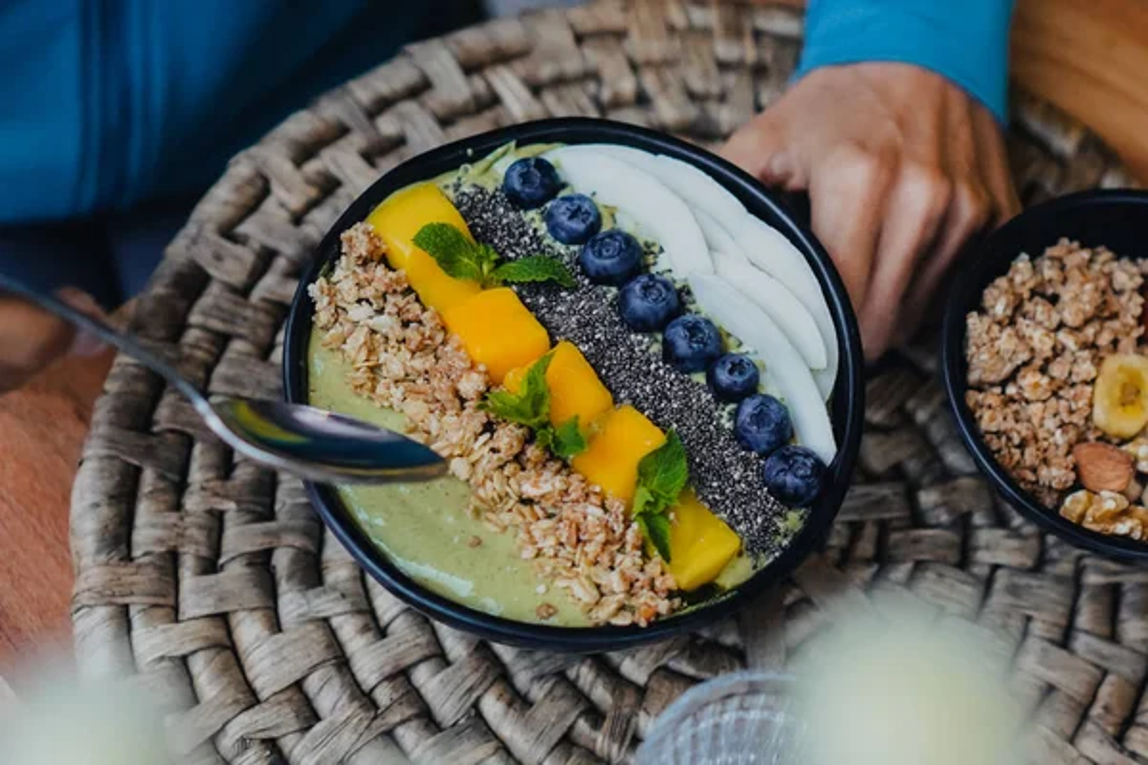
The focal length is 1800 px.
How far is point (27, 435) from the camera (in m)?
0.55
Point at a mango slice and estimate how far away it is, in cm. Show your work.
Location: (410, 255)
Edge pixels: (400, 192), (446, 308)
Size in the image = sqrt((446 - 400)^2 + (308 - 192)^2) = 125 px
True size: about 3.3 cm
Depth = focal length * true size / size in the image = 1800 * 3.3 / 125 = 47.5 cm
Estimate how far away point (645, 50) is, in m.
0.57
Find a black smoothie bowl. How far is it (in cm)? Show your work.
Location: (754, 205)
Edge pixels: (289, 331), (858, 429)
Size in the image = sqrt((858 - 289)^2 + (429 - 331)^2) = 577 px
True size: about 14.8 cm
Depth = focal length * true size / size in the image = 1800 * 14.8 / 577 = 46.2 cm
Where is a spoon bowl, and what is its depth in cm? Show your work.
Location: (320, 442)
Edge pixels: (205, 415), (444, 471)
Size in the image = sqrt((444 - 205)^2 + (471 - 415)^2) = 245 px
True size: about 5.9 cm
Depth = focal length * true size / size in the image = 1800 * 5.9 / 245 = 43.3 cm
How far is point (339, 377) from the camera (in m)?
0.47
